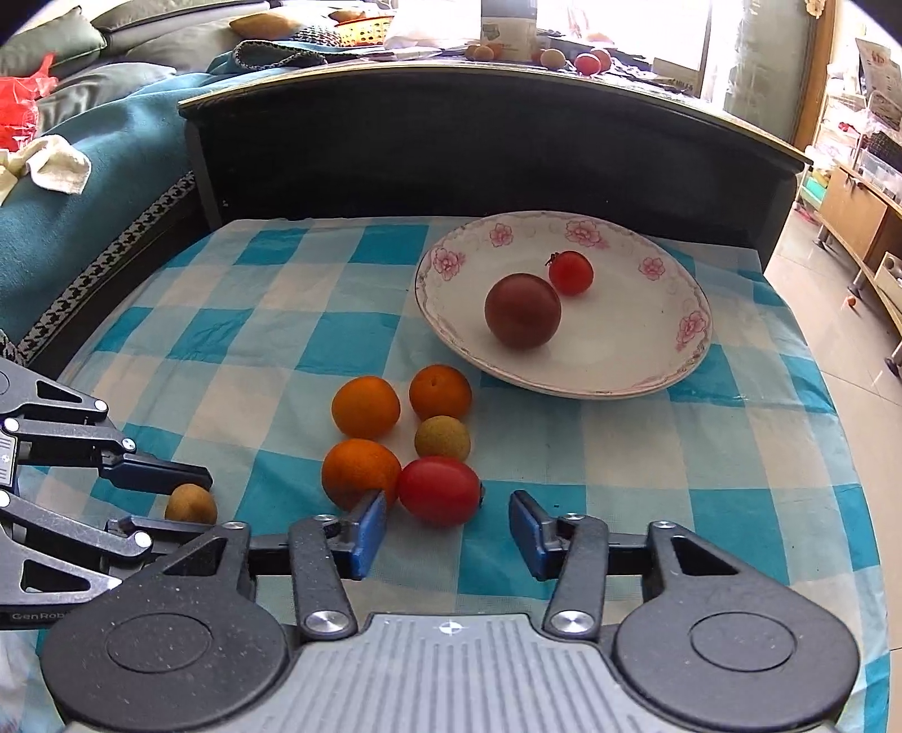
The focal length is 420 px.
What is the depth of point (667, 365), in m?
0.210
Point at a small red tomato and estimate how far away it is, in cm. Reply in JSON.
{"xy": [571, 272], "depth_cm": 25.4}
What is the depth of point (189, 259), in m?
0.331
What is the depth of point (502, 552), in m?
0.171
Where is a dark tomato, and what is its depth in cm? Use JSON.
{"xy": [523, 319], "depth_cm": 21.6}
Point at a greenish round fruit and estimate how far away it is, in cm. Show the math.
Position in the image: (443, 438)
Opposite edges: (415, 434), (471, 441)
Apparent size = √((471 - 415)² + (441 - 434)²) = 56 px
True size ≈ 2.6 cm
Distance = focal length · true size / apparent size = 420 · 2.6 / 56 = 19.5 cm
